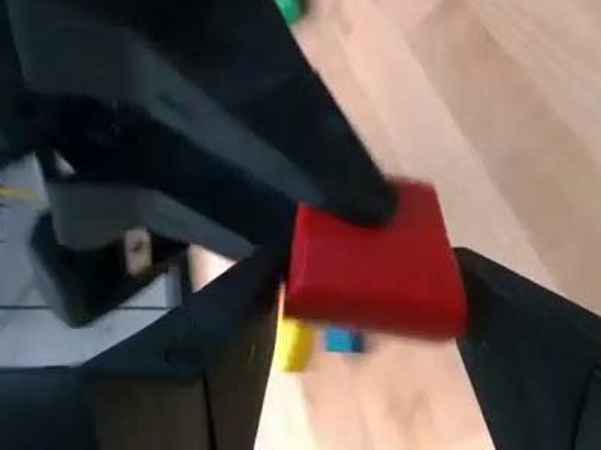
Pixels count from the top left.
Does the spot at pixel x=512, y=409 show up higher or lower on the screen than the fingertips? In the picture, the spot at pixel x=512, y=409 appears lower than the fingertips.
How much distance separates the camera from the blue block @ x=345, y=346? That's 30.6 cm.
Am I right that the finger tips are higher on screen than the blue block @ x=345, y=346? Yes.
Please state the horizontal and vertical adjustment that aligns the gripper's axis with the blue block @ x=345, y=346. It's 0.1 cm to the right and 14.5 cm down.
